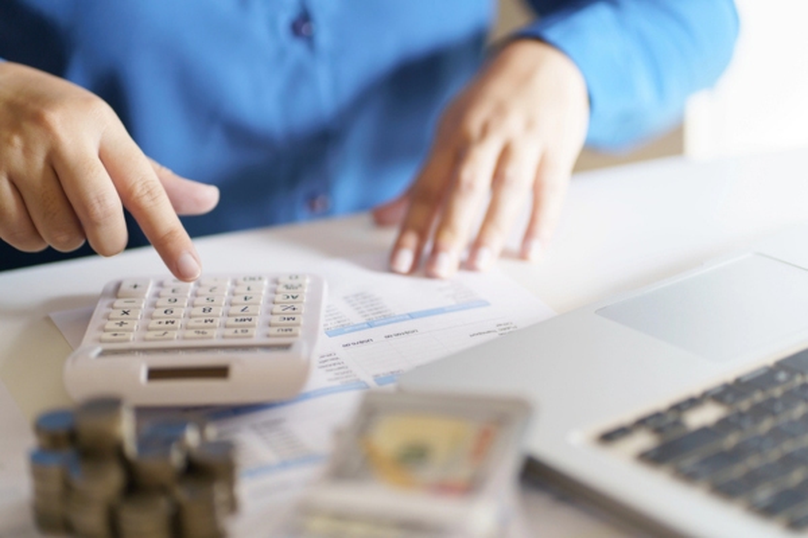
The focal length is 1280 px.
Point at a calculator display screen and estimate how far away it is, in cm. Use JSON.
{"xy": [191, 350], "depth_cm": 58.1}
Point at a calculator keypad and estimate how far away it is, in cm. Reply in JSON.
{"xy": [208, 310], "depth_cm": 61.2}
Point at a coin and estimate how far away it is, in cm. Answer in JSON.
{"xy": [104, 425], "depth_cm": 45.9}
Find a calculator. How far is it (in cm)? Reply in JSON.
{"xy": [199, 340], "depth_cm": 58.5}
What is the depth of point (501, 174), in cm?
78.5
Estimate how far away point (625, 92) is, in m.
0.917
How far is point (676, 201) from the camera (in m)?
0.822
